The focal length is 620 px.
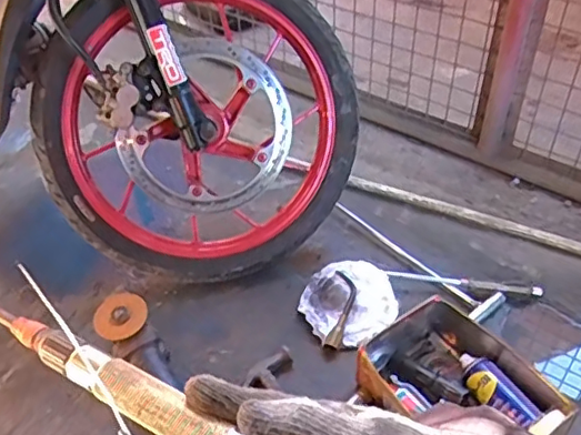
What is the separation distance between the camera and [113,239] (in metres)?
1.078

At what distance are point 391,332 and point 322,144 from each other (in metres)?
0.383

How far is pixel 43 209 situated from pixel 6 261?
0.694ft

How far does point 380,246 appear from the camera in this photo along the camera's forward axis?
1206 millimetres

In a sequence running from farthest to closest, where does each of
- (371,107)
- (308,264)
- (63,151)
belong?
1. (371,107)
2. (308,264)
3. (63,151)

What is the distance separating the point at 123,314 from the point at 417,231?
582 millimetres

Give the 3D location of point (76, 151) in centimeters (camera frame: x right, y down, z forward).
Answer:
(-36.3, -11.2, 105.0)

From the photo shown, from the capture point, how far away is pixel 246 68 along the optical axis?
3.392 ft

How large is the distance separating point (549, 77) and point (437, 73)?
0.246 m

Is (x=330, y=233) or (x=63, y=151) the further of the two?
(x=330, y=233)

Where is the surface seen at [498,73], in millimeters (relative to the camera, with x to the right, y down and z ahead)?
(424, -294, 1266)

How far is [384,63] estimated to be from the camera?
4.752 ft

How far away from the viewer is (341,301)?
107.2cm

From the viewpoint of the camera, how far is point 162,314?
3.615 feet

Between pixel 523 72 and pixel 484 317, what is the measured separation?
496mm

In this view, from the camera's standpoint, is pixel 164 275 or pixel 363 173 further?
pixel 363 173

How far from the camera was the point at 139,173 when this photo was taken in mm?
1044

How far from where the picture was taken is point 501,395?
895 mm

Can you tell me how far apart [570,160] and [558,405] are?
0.615 m

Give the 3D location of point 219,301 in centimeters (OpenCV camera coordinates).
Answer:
(-12.8, 15.1, 111.5)

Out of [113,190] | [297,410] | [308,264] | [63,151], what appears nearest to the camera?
[297,410]

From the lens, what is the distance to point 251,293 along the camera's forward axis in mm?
1120

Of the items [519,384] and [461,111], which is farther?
[461,111]
